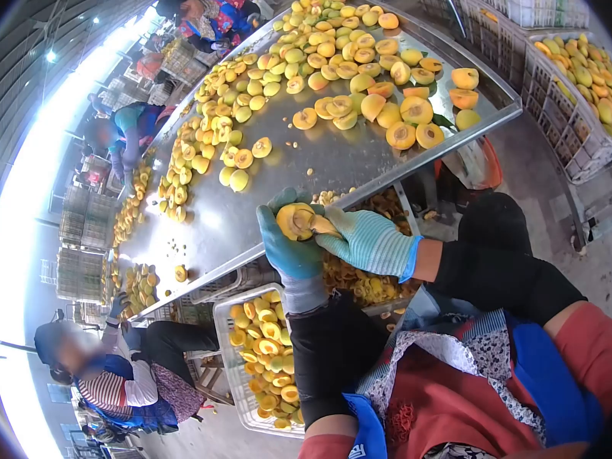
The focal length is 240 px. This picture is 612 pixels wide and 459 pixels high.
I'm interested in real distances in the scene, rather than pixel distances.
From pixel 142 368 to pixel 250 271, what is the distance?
629mm

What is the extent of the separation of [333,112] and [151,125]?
153.9 cm

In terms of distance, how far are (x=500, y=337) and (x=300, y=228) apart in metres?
0.292

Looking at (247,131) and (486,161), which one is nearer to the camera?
(486,161)

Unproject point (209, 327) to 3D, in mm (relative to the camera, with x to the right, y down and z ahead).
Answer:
(-516, 527, 1117)

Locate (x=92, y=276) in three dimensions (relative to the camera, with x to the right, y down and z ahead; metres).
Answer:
(-2.212, 0.501, 1.654)

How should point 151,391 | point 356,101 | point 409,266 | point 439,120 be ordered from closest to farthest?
1. point 409,266
2. point 439,120
3. point 356,101
4. point 151,391

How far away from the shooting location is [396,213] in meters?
0.664

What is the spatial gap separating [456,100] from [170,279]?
1.018 metres

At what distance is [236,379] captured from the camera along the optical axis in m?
0.733

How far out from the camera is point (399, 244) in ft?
0.949

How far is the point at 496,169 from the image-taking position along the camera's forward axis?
0.460 meters

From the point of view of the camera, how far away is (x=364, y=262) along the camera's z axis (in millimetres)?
304

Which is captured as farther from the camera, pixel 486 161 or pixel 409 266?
pixel 486 161

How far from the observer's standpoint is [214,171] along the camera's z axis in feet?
2.496

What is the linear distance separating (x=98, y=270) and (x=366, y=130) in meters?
2.729

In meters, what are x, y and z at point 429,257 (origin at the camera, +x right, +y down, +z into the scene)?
(0.154, 0.035, 0.265)

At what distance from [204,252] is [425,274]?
64.0 centimetres

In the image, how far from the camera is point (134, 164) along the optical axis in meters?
1.201

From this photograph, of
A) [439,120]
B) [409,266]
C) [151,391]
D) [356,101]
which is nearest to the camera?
[409,266]

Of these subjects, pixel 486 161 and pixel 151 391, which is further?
pixel 151 391

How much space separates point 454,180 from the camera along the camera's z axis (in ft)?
1.657

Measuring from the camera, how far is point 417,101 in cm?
37.9
